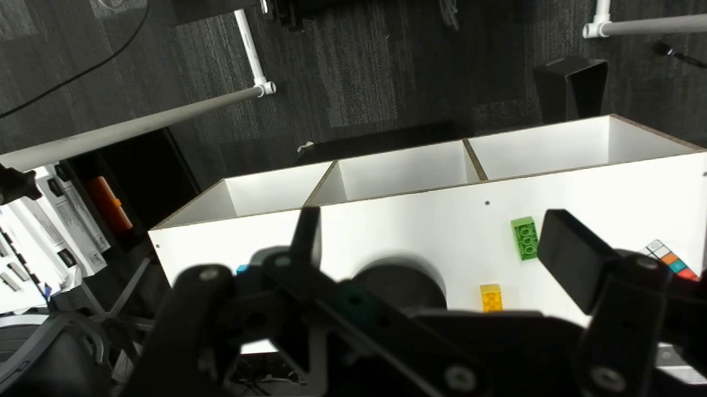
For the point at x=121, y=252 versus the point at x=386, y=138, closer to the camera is the point at x=121, y=252.
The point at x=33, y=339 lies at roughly 4.5 feet from the camera.
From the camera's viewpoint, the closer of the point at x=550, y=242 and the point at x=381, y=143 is the point at x=550, y=242.
